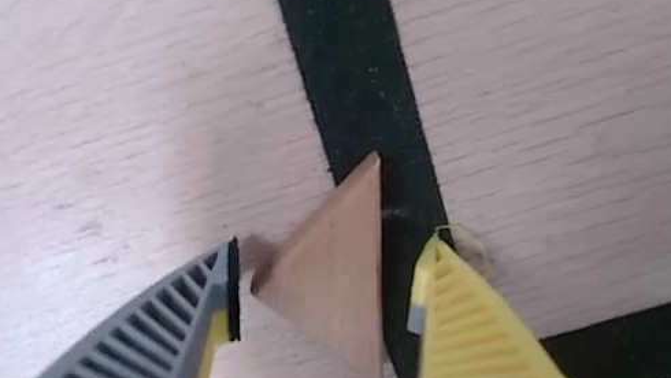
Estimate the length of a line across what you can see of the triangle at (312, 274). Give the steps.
True span ≈ 2.5 cm
Endpoints: (252, 276), (380, 272)
Span in pixels = √((380 - 252)² + (276 - 272)²) = 128 px
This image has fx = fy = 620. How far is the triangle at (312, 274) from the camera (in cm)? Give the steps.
Depth = focal length × true span / span in pixels = 620 × 2.5 / 128 = 12.1 cm
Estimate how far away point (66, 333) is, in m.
0.13
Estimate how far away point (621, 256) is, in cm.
12.2
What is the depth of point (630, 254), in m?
0.12
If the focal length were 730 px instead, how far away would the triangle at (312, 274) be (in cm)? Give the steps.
Depth = focal length × true span / span in pixels = 730 × 2.5 / 128 = 14.3 cm
